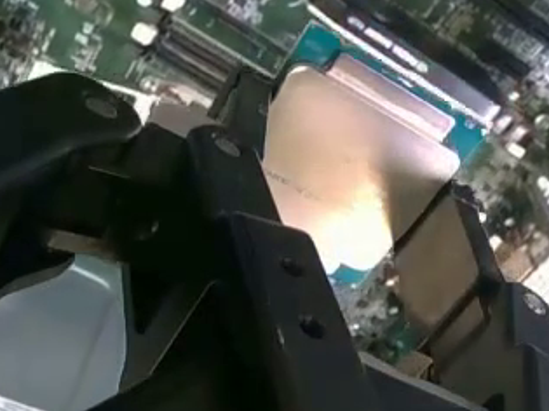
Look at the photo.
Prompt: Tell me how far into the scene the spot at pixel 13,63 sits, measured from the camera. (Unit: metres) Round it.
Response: ~0.34 m

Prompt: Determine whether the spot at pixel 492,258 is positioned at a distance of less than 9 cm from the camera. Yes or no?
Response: No

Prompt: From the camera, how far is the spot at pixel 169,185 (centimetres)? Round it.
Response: ~11 cm

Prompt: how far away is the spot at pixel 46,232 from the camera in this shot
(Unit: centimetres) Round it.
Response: ~10 cm

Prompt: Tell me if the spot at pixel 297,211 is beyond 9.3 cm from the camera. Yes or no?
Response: Yes

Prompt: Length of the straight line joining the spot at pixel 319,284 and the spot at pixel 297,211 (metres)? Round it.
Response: ~0.06 m

